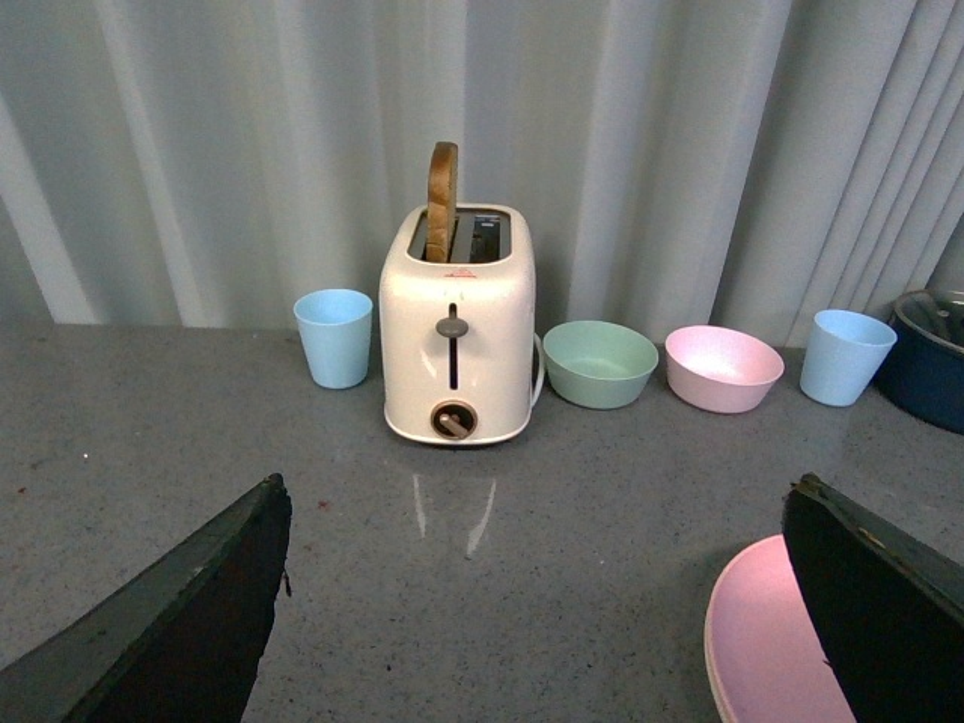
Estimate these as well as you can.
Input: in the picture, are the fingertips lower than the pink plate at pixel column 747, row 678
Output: No.
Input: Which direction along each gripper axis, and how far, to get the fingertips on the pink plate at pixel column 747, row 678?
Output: You'd move 15.0 centimetres to the right, 26.7 centimetres down and 13.8 centimetres forward.
